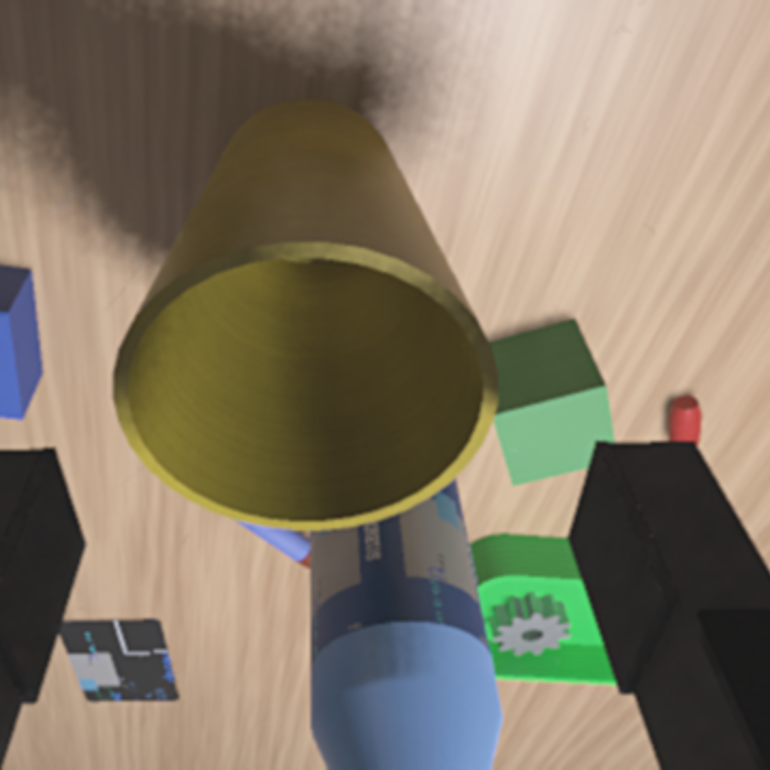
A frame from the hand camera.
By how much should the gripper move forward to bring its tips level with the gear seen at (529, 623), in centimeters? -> 12.3 cm.
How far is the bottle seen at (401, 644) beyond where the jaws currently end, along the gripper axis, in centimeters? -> 2.8 cm.
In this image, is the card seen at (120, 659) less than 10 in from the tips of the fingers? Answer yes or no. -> No.
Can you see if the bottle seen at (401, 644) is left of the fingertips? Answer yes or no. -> No.
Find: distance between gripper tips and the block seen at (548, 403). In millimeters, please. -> 133 mm.
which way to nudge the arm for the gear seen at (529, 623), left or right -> Right.
